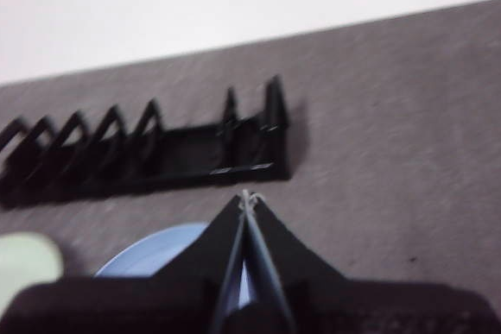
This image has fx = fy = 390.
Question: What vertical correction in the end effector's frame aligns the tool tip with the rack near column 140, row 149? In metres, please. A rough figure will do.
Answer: 0.15 m down

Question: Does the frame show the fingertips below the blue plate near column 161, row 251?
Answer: no

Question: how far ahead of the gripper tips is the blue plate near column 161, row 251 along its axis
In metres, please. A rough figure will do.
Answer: 0.21 m

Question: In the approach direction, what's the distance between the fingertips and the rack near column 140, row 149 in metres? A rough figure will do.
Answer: 0.38 m

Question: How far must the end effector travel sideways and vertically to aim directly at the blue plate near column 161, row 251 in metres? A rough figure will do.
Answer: 0.09 m to the left, then 0.19 m down

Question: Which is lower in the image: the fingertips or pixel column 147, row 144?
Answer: the fingertips

